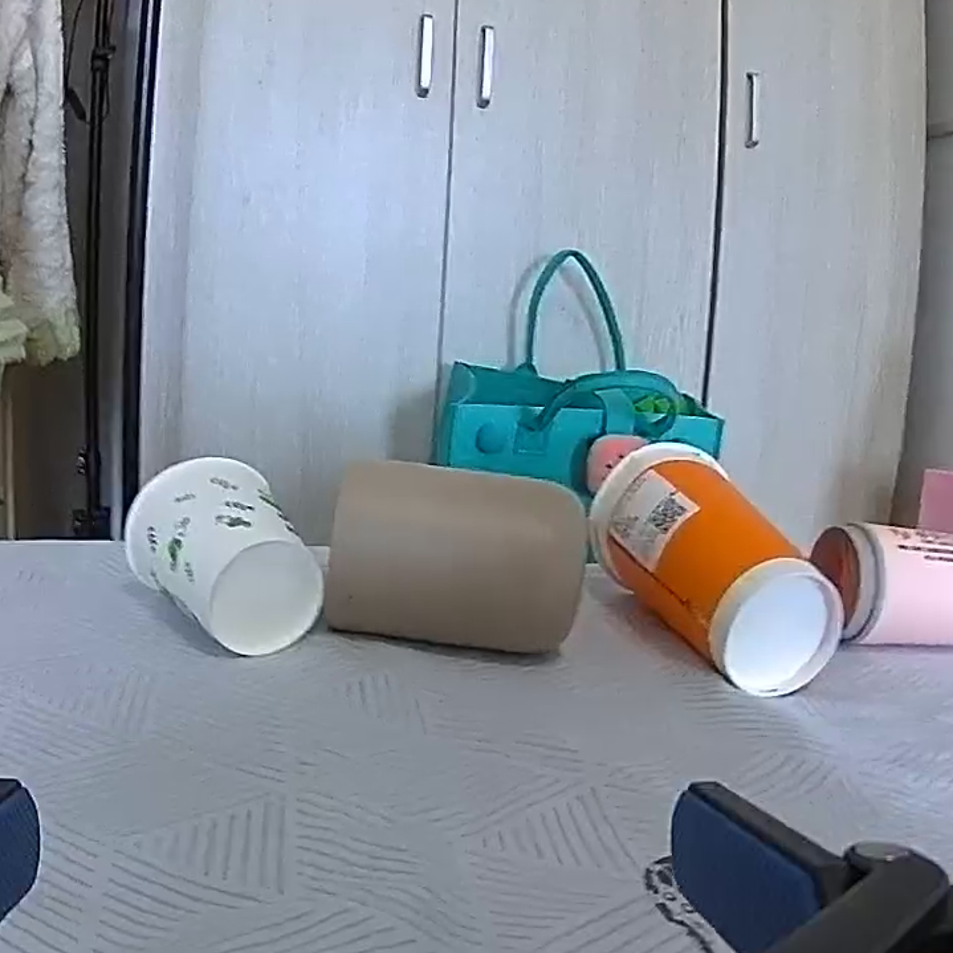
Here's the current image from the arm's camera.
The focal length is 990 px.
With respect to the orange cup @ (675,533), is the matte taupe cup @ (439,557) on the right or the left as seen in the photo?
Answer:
left
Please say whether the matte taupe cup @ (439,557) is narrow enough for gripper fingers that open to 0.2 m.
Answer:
yes
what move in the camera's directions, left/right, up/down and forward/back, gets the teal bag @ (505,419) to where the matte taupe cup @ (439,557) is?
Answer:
left: 0.116 m, down: 0.134 m, back: 0.540 m
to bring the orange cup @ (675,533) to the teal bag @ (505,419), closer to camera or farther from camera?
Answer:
farther
